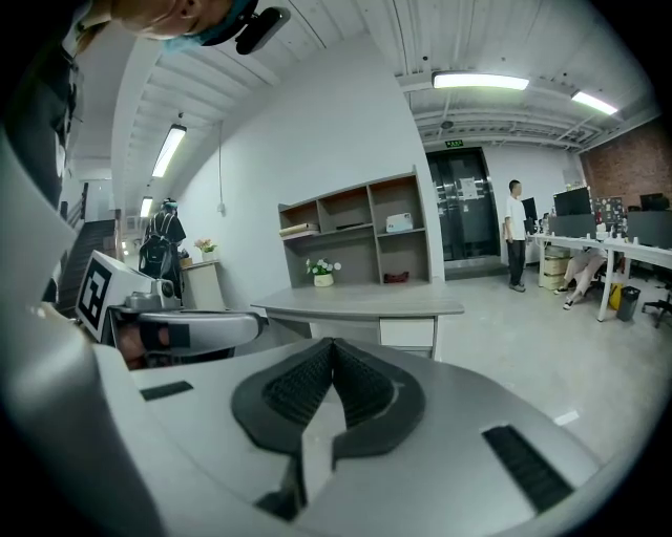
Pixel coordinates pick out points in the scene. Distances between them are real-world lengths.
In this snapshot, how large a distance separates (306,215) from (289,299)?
0.588m

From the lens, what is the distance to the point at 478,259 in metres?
2.806

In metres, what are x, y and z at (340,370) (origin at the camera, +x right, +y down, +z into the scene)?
(0.001, 0.071, 0.091)

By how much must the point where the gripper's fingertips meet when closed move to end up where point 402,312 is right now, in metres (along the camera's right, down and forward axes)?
(0.230, 0.119, 0.409)

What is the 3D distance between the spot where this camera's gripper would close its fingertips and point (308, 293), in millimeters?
859

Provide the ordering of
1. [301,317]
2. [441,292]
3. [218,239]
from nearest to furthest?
[441,292], [301,317], [218,239]

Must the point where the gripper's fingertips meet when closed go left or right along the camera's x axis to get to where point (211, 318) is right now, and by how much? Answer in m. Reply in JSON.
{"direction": "left", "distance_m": 0.093}

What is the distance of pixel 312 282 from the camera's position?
1.156 meters

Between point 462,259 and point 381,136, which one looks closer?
point 381,136

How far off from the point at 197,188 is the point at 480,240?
5324mm

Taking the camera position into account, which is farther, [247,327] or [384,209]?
[384,209]

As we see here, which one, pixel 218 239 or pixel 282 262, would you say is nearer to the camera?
pixel 282 262

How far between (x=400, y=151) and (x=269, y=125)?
121.0 cm

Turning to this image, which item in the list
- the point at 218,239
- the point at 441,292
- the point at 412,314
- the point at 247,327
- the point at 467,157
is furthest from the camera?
the point at 467,157

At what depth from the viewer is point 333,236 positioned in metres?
1.047

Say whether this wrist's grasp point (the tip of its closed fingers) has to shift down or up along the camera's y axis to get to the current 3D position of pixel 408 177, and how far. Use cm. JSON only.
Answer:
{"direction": "up", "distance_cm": 50.3}

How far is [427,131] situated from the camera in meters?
2.256

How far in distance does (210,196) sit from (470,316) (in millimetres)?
3504

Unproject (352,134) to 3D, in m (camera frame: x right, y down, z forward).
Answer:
(0.091, -0.858, 0.885)

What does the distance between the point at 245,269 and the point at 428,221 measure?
165.2cm

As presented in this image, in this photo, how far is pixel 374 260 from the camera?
38.14 inches

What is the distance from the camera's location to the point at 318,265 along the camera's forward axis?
100.3cm

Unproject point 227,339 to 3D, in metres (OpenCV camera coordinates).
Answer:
(-0.091, 0.062, 0.106)

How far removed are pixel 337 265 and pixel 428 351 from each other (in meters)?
0.735

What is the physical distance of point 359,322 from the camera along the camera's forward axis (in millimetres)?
621

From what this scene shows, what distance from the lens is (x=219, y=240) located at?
5.294ft

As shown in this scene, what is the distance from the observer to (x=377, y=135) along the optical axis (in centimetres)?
83.1
